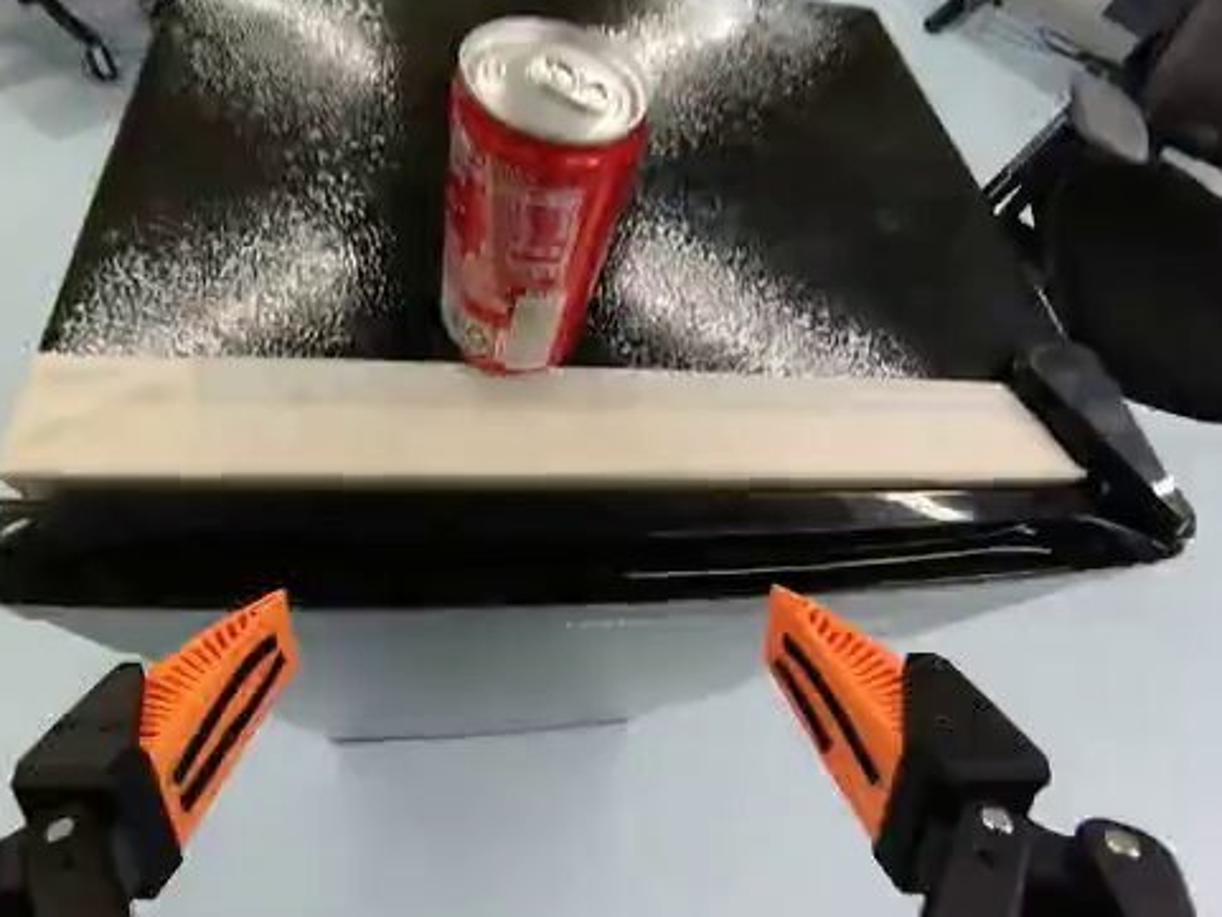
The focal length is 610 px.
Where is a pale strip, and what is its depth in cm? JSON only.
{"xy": [95, 417], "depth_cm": 19.7}
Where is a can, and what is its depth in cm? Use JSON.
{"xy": [547, 95], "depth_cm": 16.0}
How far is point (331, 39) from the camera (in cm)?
32.2
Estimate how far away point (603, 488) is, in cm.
22.3
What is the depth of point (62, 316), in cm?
22.1
